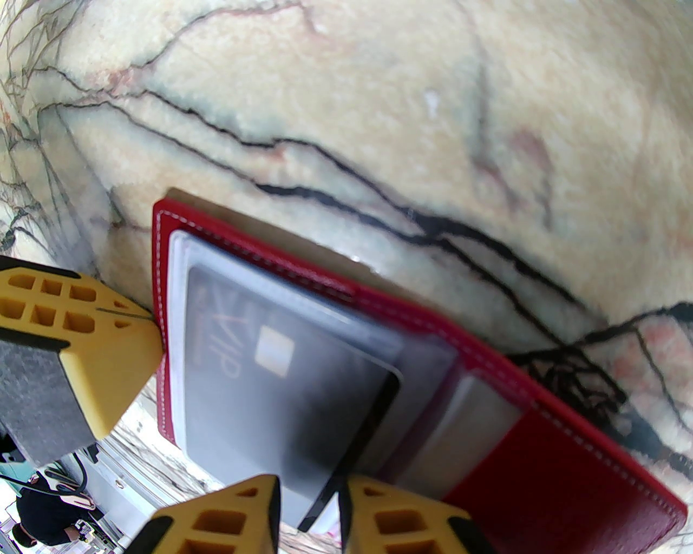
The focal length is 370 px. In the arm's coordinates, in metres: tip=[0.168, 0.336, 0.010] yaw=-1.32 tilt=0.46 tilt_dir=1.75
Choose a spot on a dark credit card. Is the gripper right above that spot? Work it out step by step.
Dark credit card: at (272, 389)
Going straight down, the gripper lands at: (321, 460)
Gap right in the image ≈ -0.011 m
Gap up in the image ≈ 0.025 m
Image right, in the arm's axes = (cos(yaw), sin(yaw)) = (cos(-1.32), sin(-1.32)) = (0.248, -0.969)
Image up, in the arm's axes = (-sin(yaw), cos(yaw)) = (0.969, 0.248)
Move = gap right × image right + gap up × image up = -0.011 × (0.248, -0.969) + 0.025 × (0.969, 0.248) = (0.021, 0.017) m
Goal = tip + move = (0.168, 0.336) + (0.021, 0.017) = (0.189, 0.353) m
Distance to move = √(0.021² + 0.017²) = 0.027 m
Lined up (within 0.02 m)? 0.027 ≥ 0.02, so no
